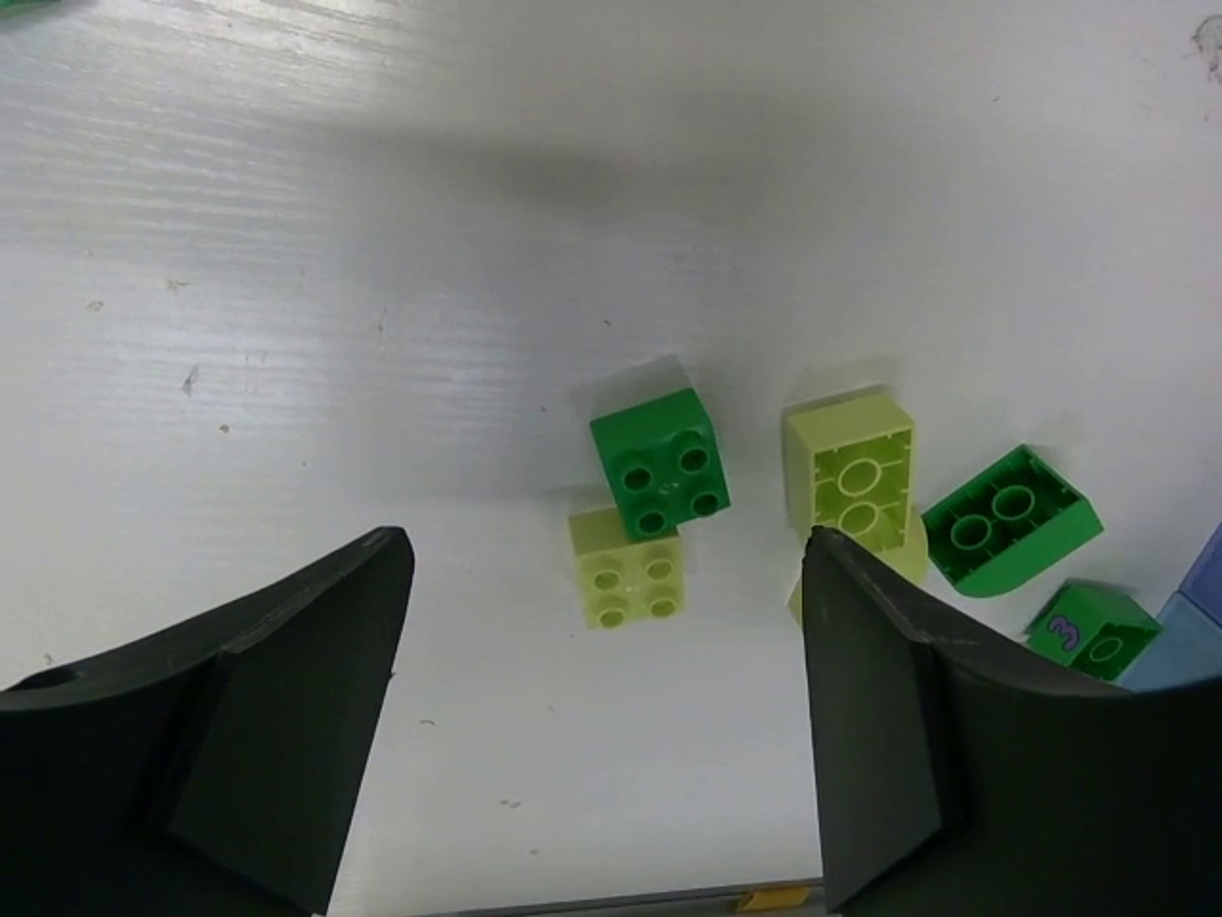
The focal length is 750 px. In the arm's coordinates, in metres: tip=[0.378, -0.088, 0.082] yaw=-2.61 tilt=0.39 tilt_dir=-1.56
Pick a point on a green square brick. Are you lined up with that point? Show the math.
Green square brick: at (1016, 516)
Spot straight below the gripper: (540, 397)
Error right in the image ≈ 0.147 m
Error up in the image ≈ -0.044 m
Image right, in the arm's axes = (cos(yaw), sin(yaw)) = (cos(-2.61), sin(-2.61)) = (-0.862, -0.507)
Image up, in the arm's axes = (-sin(yaw), cos(yaw)) = (0.507, -0.862)
Move = error right × image right + error up × image up = 0.147 × (-0.862, -0.507) + (-0.044) × (0.507, -0.862) = (-0.149, -0.037) m
Target = tip + move = (0.378, -0.088) + (-0.149, -0.037) = (0.229, -0.125) m
Length of the move = √((-0.149)² + (-0.037)²) = 0.154 m
Lined up (within 0.02 m)? 0.154 ≥ 0.02, so no
